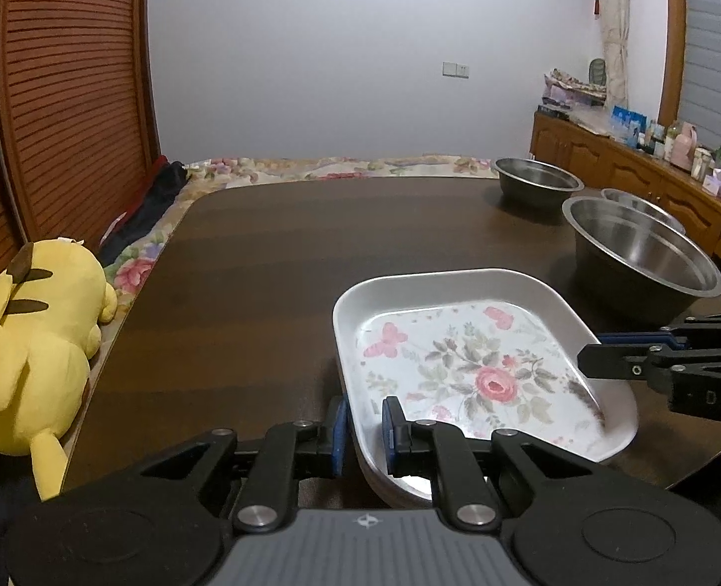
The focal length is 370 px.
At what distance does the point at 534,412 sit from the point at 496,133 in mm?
2291

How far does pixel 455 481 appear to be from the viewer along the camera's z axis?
0.068m

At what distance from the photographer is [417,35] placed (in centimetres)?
169.4

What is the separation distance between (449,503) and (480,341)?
0.163 meters

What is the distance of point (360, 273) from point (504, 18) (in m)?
2.263

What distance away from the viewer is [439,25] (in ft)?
5.455

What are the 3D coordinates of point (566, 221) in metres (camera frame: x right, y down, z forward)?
(0.250, -0.091, 0.400)

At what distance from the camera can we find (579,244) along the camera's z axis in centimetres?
26.5

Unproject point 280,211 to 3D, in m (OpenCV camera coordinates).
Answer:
(-0.088, -0.090, 0.395)

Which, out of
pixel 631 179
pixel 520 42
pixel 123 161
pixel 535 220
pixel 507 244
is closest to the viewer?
pixel 507 244

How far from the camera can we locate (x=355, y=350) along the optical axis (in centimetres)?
20.4

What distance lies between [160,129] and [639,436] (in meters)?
2.334

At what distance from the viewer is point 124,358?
0.704 feet

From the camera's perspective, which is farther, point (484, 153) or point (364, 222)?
point (484, 153)

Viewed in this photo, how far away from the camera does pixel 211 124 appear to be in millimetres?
1833

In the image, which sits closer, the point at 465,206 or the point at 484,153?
the point at 465,206

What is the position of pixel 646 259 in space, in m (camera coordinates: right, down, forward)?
(0.292, -0.042, 0.300)

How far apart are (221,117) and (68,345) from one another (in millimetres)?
1770

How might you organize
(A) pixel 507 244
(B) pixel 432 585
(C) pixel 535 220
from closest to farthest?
(B) pixel 432 585
(A) pixel 507 244
(C) pixel 535 220

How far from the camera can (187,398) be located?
0.191 meters

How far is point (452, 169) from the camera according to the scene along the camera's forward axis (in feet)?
4.497

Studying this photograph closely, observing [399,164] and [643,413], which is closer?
[643,413]

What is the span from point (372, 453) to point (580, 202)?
30.2 cm
